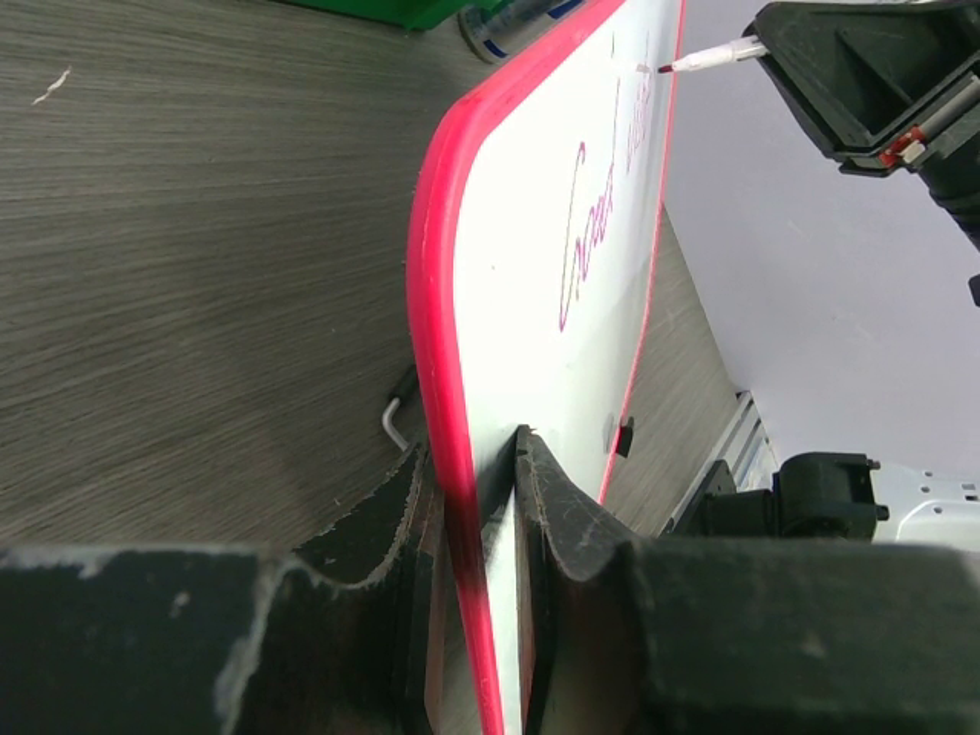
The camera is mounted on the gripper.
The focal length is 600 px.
On which side, left or right, of the fingers is the marker @ (743, 49)? Answer in JSON.
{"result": "right"}
Tell me the along-axis distance from the gripper's tips to the marker @ (743, 49). [cm] Answer in JSON.
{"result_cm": 22}
